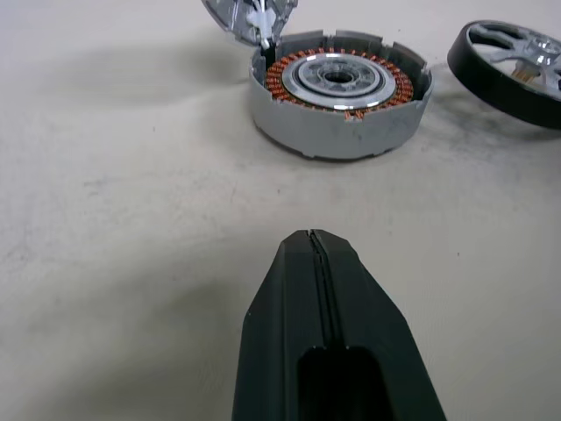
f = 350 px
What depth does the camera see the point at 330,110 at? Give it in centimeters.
The point at 330,110 has a depth from the camera of 15.7cm.
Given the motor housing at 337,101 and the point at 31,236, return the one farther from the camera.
Out of the motor housing at 337,101 and the point at 31,236, the one further from the camera is the motor housing at 337,101.
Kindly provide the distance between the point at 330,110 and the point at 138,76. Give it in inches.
The distance from the point at 330,110 to the point at 138,76 is 5.2in.
